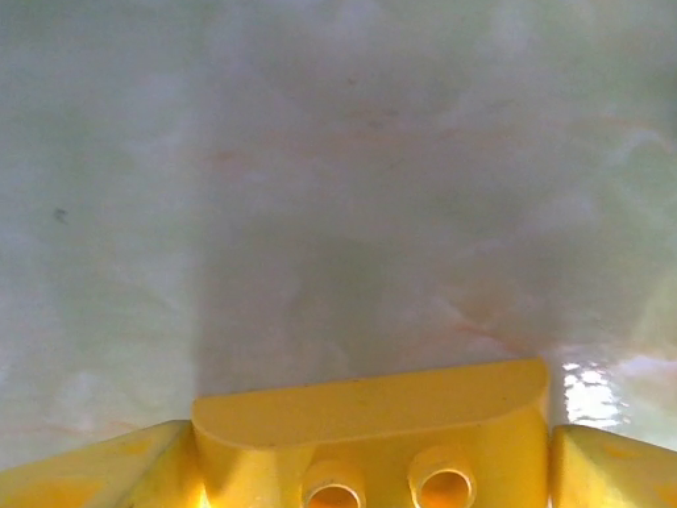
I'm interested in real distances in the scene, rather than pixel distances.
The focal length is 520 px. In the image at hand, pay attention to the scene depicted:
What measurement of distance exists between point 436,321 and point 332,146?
3.6 centimetres

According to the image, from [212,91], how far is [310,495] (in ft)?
0.206

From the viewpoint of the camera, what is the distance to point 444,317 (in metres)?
0.092

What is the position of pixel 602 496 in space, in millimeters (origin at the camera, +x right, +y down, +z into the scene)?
(37, 34, 70)

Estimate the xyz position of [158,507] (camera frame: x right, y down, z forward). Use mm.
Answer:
(-27, 37, 77)

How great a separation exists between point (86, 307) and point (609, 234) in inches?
3.59

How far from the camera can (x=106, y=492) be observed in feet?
0.223

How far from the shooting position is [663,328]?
9.3cm

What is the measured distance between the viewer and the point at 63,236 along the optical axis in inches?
3.40

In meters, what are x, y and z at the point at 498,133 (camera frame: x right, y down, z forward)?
(0.027, -0.020, 0.084)

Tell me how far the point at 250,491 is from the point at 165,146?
0.055 m

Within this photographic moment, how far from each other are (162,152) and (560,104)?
0.065 meters

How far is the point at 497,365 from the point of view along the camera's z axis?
3.67 inches

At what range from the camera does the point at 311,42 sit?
80mm

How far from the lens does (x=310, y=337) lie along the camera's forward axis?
0.092 meters

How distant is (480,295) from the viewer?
0.091 meters

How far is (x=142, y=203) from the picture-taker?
0.085 metres

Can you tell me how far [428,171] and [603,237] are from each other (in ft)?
0.112
